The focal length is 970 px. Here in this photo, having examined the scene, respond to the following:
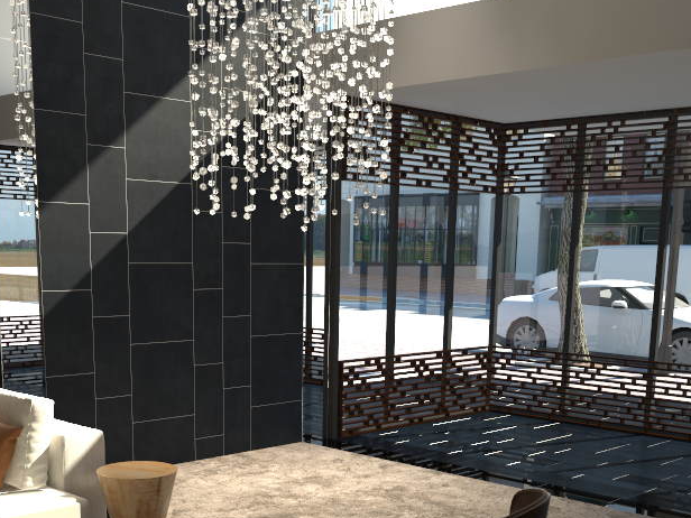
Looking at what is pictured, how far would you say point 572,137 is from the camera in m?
9.23

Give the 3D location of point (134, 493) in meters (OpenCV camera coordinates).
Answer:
(-1.01, 1.10, 4.46)

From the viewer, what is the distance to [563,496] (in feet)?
20.7

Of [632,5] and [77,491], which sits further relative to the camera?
[632,5]

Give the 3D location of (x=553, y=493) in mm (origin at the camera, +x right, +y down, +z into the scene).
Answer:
(1409, 1573, 6379)

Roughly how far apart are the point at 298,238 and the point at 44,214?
7.34 ft

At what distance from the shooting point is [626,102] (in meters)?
8.28

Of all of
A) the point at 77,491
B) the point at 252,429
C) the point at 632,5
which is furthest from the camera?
the point at 252,429

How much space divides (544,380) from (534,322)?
0.59 m

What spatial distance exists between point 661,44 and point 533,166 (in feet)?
11.0

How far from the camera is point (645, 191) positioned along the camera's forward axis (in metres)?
8.76

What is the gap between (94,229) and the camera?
6.56 metres

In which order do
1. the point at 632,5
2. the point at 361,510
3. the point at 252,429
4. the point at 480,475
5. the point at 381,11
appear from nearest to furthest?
the point at 361,510
the point at 632,5
the point at 480,475
the point at 252,429
the point at 381,11

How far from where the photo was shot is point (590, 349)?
908cm

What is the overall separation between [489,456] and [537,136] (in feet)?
11.2

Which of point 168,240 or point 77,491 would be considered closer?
point 77,491

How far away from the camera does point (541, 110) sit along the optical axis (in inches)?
346

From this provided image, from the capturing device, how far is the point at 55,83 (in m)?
6.37

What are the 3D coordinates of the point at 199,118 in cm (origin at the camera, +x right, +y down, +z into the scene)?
(-104, -97, 719)

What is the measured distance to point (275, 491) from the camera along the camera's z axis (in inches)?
246

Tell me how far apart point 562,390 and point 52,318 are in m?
5.02

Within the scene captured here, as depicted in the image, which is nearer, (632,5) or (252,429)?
(632,5)

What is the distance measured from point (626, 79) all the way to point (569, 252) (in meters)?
2.39
